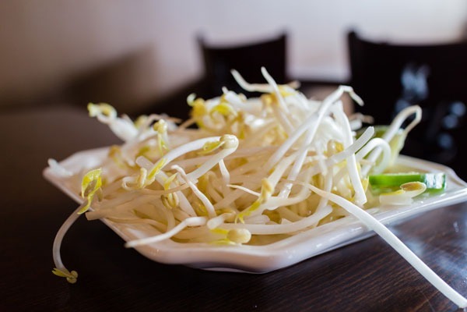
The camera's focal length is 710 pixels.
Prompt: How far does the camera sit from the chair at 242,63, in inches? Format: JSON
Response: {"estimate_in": 128.4}

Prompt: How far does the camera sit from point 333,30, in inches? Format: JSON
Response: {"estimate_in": 171.4}

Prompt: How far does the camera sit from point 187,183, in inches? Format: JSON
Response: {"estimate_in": 40.2}

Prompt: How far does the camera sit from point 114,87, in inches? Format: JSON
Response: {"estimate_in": 135.9}

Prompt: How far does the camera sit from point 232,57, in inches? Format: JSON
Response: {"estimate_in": 126.7}

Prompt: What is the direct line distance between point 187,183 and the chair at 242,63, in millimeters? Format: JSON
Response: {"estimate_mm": 2289}

